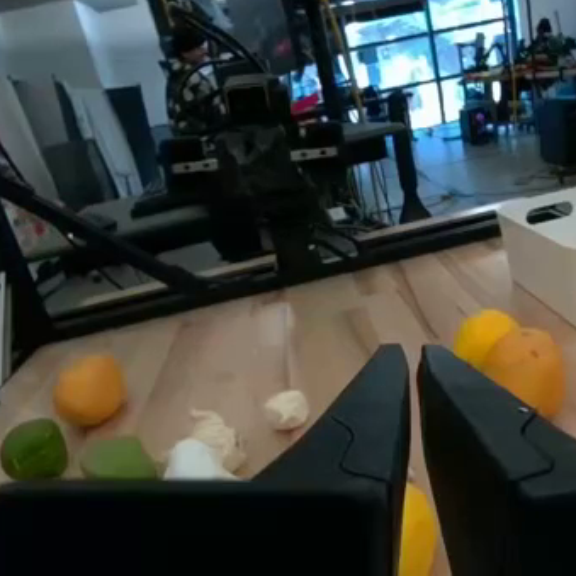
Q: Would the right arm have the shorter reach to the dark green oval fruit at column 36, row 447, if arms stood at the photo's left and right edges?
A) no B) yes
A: A) no
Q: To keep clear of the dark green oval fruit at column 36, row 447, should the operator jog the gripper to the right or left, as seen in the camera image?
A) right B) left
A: A) right
